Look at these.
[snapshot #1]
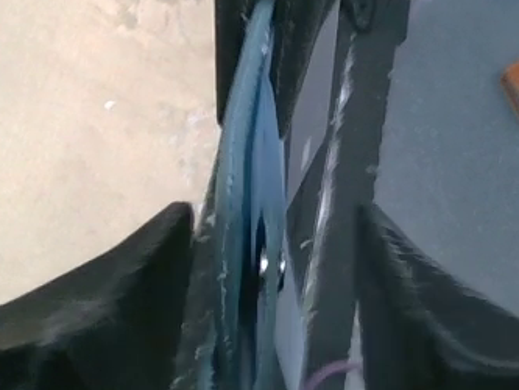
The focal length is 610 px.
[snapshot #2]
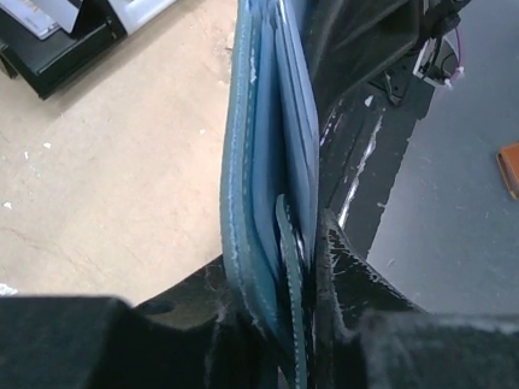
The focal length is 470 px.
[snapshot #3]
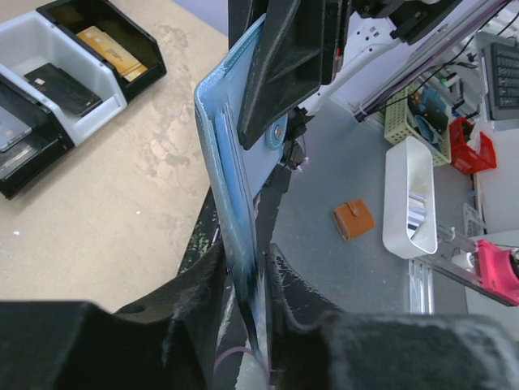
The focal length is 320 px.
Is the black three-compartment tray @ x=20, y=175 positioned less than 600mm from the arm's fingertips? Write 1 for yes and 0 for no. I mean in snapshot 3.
1
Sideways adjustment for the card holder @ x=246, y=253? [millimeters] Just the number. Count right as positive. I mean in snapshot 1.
-3
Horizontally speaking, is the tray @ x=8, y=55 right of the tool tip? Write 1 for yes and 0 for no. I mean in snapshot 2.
0
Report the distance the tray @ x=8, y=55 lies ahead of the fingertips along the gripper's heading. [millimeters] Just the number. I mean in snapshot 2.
286
